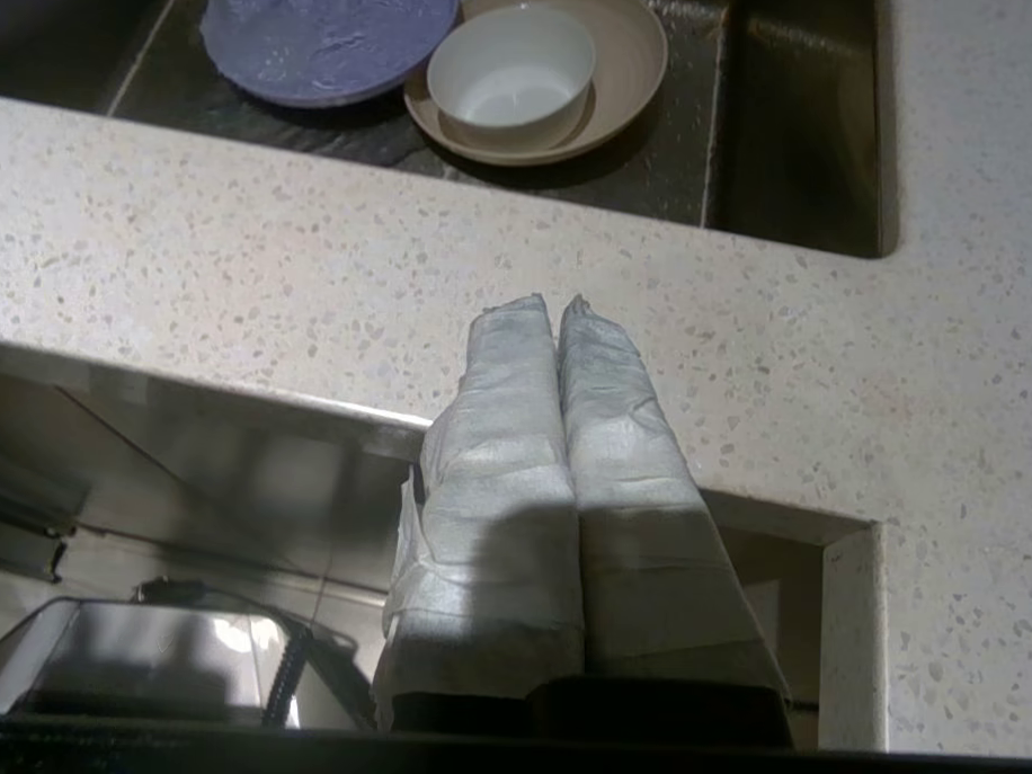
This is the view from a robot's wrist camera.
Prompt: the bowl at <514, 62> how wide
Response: About 0.122 metres.

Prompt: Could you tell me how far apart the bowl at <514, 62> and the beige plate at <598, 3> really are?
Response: About 0.080 metres.

